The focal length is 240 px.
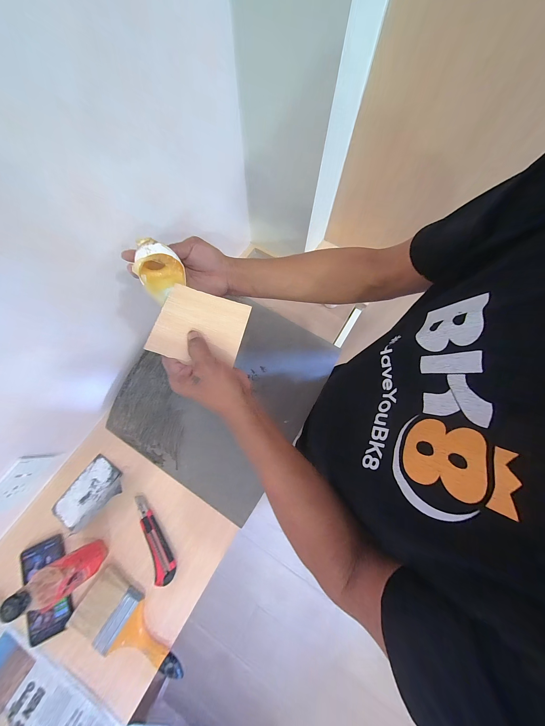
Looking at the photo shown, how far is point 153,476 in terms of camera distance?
0.543 meters

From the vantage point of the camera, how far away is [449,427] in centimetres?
18.4

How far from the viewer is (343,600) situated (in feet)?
0.836

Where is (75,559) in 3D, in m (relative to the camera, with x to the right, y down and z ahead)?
(-0.343, 0.344, 0.410)

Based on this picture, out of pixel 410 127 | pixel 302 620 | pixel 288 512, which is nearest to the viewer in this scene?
pixel 288 512

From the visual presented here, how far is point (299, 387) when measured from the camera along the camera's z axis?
1.818 feet

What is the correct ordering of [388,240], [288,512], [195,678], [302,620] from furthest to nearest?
[302,620], [195,678], [388,240], [288,512]

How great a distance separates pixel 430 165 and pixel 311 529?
73.1 cm

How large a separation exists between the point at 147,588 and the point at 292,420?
17.14 inches

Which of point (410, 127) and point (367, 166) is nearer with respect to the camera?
point (410, 127)

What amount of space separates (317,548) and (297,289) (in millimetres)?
357

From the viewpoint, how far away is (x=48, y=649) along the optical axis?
1.402ft

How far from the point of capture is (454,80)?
1.215 feet

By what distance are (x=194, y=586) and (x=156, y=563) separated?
0.298 feet

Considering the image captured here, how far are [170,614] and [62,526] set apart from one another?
286mm

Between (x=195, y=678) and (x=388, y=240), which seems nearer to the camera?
(x=388, y=240)

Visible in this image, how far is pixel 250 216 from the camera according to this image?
65.0 centimetres

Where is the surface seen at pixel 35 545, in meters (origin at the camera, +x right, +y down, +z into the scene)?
(-0.485, 0.372, 0.480)

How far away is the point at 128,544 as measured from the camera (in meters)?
0.491

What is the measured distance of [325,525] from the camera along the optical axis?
279 millimetres

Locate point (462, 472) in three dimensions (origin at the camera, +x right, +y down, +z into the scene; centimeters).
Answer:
(13.0, 7.5, 16.1)

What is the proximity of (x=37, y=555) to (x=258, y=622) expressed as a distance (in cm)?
116.3

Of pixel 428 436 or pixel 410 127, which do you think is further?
pixel 410 127
